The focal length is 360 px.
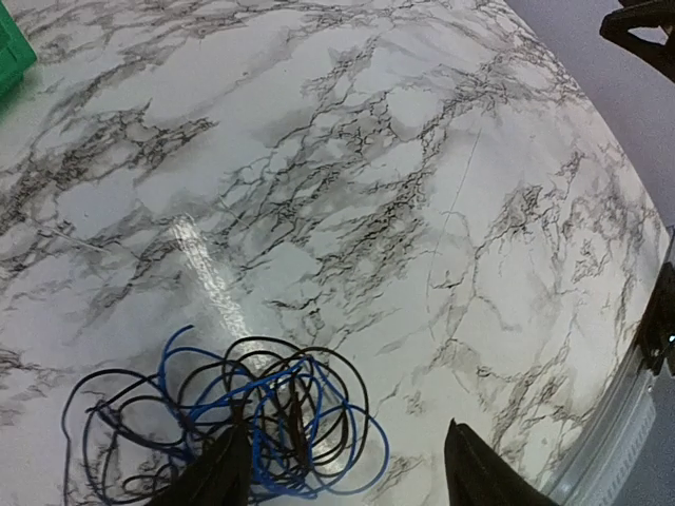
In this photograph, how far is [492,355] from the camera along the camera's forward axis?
244mm

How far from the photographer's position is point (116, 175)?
0.646ft

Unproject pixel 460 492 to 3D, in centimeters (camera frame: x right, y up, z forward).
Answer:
(3.3, -6.5, 8.2)

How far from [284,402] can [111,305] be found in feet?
0.380

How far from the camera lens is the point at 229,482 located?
8.0cm

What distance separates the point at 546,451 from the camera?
0.774ft

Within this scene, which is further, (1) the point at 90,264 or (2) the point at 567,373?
(2) the point at 567,373

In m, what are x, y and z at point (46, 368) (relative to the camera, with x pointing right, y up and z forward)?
(-0.174, -0.063, 0.152)

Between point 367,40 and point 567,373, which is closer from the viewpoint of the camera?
point 567,373

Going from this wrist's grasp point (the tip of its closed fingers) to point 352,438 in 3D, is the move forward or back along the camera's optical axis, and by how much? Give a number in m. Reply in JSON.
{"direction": "forward", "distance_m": 0.103}

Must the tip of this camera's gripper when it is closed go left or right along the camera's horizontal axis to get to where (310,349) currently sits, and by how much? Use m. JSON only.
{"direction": "left", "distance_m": 0.021}

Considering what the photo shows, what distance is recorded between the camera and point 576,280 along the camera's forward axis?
30.0 centimetres

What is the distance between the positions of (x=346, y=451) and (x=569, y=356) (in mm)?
218

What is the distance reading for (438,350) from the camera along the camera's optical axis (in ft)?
0.760

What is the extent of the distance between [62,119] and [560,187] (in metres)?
0.467

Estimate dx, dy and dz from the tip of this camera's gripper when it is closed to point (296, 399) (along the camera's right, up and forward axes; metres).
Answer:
(-0.028, -0.025, 0.096)

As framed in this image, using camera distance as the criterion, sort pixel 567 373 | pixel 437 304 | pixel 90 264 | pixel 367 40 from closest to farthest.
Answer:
pixel 90 264
pixel 437 304
pixel 567 373
pixel 367 40

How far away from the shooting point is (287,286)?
21.3cm

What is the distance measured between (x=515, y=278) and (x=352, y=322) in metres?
0.148

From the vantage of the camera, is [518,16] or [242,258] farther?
[518,16]

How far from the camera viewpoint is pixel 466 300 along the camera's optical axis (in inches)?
9.85

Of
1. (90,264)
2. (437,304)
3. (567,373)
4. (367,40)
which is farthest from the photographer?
(367,40)

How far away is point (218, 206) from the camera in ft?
0.702

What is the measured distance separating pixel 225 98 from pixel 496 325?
0.877 ft

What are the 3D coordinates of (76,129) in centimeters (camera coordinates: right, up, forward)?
(-19.3, 9.5, 19.5)

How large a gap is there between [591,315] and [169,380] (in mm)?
365

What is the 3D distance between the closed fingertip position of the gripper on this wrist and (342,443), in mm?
114
